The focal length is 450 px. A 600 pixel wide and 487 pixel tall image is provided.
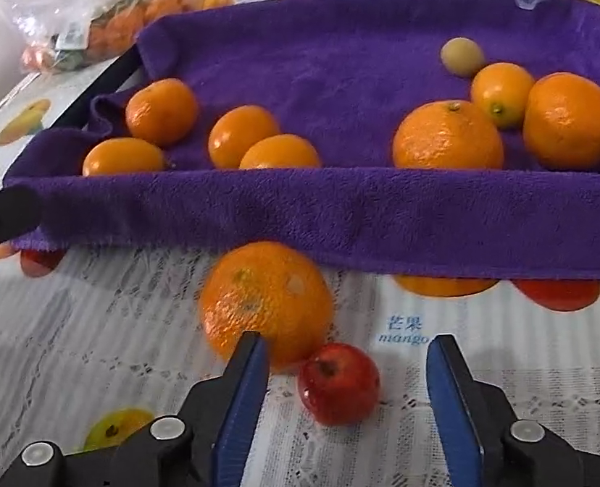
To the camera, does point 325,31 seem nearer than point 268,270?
No

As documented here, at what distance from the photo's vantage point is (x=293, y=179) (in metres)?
0.149

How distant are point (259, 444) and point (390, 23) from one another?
0.273 meters

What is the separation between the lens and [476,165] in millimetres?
146

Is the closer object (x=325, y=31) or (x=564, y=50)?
(x=564, y=50)

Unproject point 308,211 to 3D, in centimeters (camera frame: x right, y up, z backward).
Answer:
(0.3, 1.1, -15.4)

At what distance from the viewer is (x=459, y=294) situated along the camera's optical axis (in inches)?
5.87

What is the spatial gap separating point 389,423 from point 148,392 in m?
0.083

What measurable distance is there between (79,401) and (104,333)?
0.031 m

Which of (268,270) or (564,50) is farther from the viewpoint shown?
(564,50)

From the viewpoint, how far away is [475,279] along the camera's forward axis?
15.1 cm

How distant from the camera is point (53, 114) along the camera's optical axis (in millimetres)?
327

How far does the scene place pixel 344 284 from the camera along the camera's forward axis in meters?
0.162

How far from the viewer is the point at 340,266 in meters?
0.164

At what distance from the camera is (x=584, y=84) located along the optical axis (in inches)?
5.80

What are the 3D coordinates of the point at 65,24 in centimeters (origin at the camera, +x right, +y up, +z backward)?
(-23.0, 20.5, -34.6)

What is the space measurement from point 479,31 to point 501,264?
0.649 ft
